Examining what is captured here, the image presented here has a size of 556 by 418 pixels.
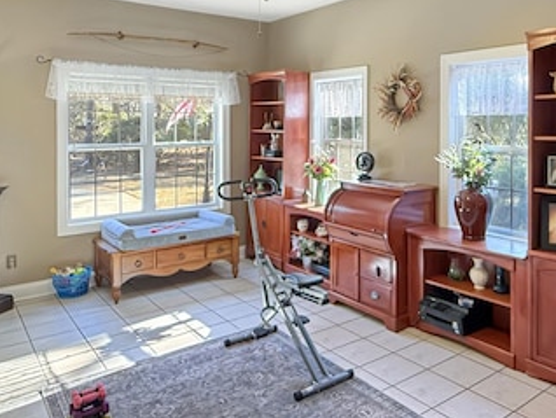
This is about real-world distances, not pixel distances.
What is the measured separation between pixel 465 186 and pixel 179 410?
2374 mm

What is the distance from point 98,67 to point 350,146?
2545 mm

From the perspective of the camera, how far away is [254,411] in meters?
2.93

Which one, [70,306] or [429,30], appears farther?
[70,306]

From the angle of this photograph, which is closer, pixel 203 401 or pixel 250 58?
pixel 203 401

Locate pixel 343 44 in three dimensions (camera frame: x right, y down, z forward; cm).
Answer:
(67, -163, 501)

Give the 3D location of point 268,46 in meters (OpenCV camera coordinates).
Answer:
(-0.08, -1.95, 6.22)

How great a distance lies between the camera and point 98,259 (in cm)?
542

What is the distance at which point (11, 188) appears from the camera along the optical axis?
5.07 metres

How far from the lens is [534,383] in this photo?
2.95 meters

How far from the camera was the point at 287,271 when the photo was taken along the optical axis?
17.3ft

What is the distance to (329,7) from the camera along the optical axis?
17.0 feet

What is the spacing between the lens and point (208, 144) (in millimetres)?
6081

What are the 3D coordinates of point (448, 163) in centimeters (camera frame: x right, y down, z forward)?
(131, -35, 379)

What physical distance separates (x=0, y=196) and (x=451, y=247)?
396cm

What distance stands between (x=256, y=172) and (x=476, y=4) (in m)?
3.23

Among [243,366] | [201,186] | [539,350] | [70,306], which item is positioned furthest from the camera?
[201,186]

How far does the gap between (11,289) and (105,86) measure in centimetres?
207

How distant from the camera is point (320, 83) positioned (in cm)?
540

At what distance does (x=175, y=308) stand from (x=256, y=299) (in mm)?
692

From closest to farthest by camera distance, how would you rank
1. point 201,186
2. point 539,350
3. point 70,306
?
point 539,350 < point 70,306 < point 201,186

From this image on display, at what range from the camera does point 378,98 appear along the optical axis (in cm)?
462
